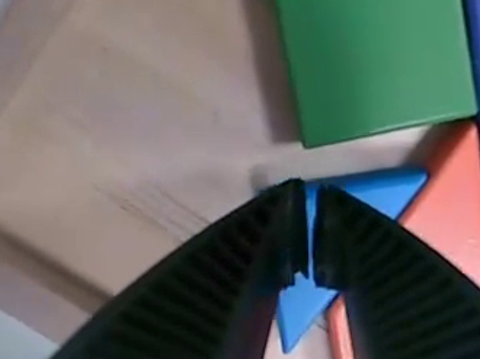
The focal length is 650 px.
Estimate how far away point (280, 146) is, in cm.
13.4
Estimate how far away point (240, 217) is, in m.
0.115
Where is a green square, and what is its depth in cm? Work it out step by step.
Position in the image: (373, 19)
Opposite edges: (287, 57), (464, 23)
Size in the image = √((464 − 287)² + (57 − 23)²) = 180 px
Actual size ≈ 3.4 cm
Depth = focal length × actual size / size in the image = 650 × 3.4 / 180 = 12.3 cm
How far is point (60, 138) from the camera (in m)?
0.131
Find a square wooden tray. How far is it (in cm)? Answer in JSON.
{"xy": [121, 111], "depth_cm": 13.1}
